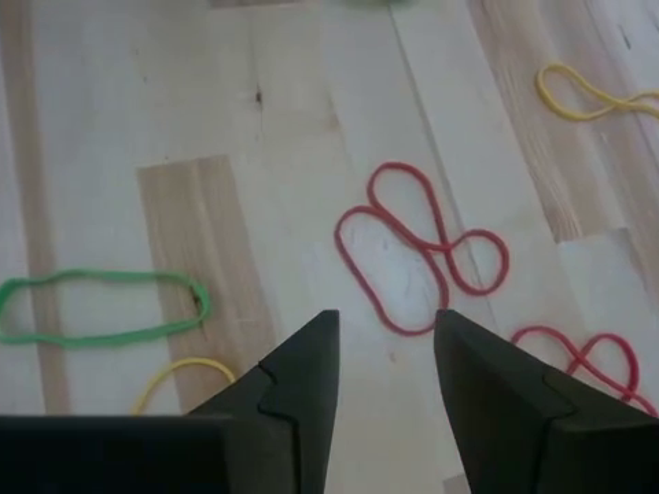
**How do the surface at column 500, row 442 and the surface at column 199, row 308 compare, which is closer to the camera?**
The surface at column 500, row 442

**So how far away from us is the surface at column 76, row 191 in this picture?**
18.1 cm

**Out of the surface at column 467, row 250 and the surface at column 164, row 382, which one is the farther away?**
The surface at column 467, row 250

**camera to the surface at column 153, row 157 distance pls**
18.9 cm

